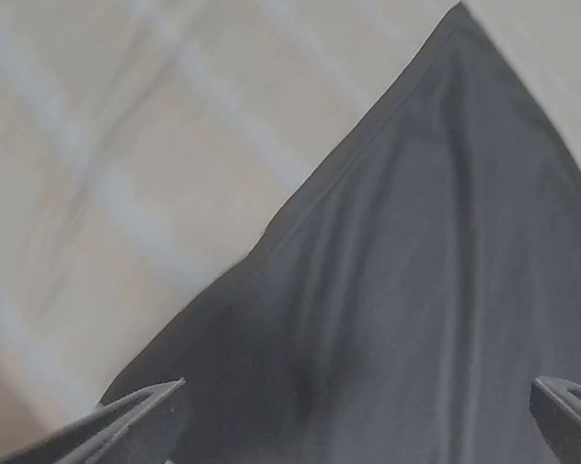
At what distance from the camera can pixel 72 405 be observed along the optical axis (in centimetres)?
15.1

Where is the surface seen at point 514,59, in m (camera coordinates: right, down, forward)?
(0.243, -0.192, 0.339)

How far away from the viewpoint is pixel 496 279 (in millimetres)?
252

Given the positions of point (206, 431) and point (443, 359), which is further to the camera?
point (443, 359)

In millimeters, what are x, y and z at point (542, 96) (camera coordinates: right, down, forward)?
(284, -155, 348)

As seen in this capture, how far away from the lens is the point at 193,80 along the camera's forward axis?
0.196 meters

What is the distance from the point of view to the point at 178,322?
0.555 feet

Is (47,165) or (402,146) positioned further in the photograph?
(402,146)

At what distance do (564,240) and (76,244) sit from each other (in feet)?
1.244

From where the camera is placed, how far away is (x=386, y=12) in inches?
10.57

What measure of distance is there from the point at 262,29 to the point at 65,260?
17.2 cm

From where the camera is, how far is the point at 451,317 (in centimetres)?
22.8

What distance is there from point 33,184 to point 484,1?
452 mm

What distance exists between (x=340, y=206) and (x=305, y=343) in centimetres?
7.9

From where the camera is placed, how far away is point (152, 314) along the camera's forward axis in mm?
168

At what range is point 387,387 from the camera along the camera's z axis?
200 mm

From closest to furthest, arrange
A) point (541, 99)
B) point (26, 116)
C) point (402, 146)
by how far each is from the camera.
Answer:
point (26, 116), point (402, 146), point (541, 99)

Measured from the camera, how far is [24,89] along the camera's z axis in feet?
0.526

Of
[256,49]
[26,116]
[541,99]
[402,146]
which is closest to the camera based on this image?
[26,116]

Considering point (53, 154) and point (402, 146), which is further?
point (402, 146)

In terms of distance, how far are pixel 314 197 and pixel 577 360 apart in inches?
11.71

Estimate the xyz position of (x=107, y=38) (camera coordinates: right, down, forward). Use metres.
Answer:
(-0.102, -0.101, 0.180)
